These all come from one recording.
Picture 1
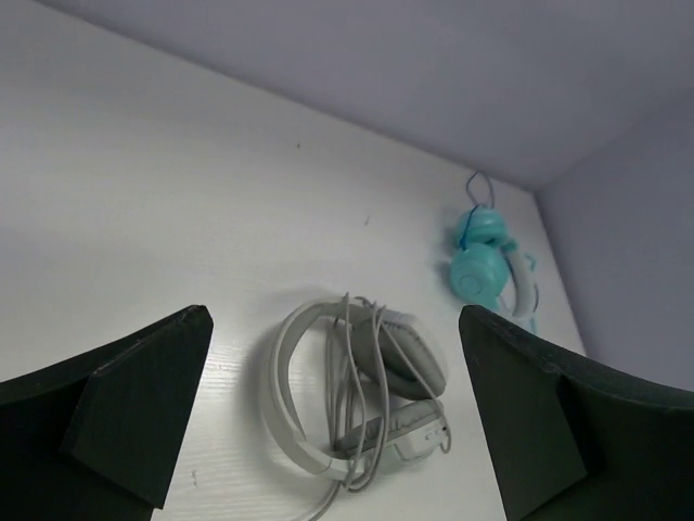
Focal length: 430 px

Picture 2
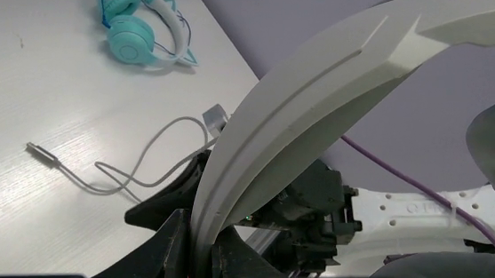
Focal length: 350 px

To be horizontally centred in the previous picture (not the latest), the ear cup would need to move left.
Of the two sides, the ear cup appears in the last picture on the left.
